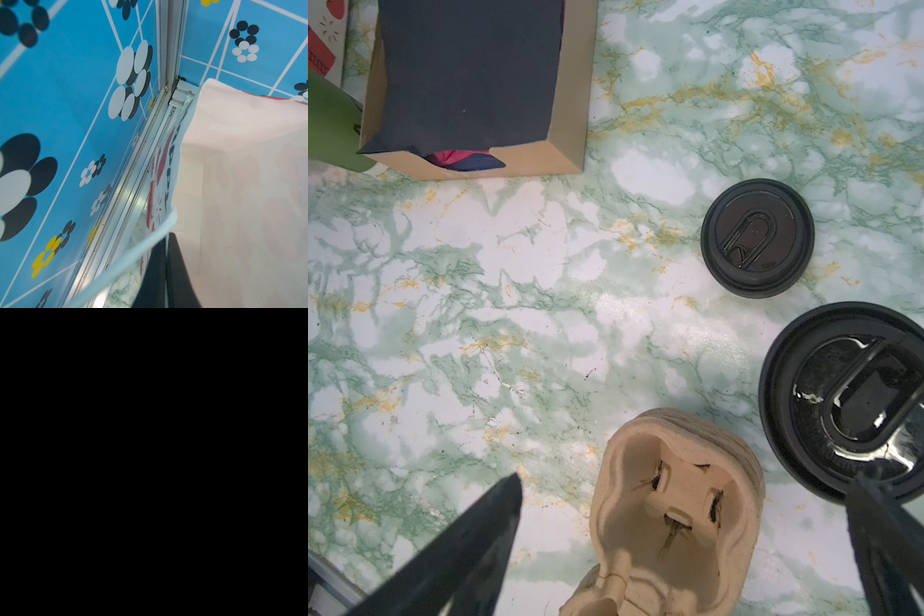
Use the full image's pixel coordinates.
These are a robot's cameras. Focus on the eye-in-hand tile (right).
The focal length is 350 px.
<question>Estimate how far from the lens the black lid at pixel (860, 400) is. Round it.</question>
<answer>It's about 13 cm away.</answer>
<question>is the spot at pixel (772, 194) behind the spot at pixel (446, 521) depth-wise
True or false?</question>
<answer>False.</answer>
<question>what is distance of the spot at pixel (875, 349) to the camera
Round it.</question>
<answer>Roughly 13 cm from the viewpoint.</answer>
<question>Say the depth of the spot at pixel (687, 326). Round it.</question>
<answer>29 cm, roughly.</answer>
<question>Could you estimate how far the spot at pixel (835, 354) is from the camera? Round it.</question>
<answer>Its depth is about 14 cm.</answer>
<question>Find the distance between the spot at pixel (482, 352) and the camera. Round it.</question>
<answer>Roughly 36 cm.</answer>
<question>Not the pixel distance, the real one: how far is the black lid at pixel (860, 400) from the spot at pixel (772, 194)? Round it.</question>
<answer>About 16 cm.</answer>
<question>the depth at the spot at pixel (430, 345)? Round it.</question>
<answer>39 cm from the camera.</answer>
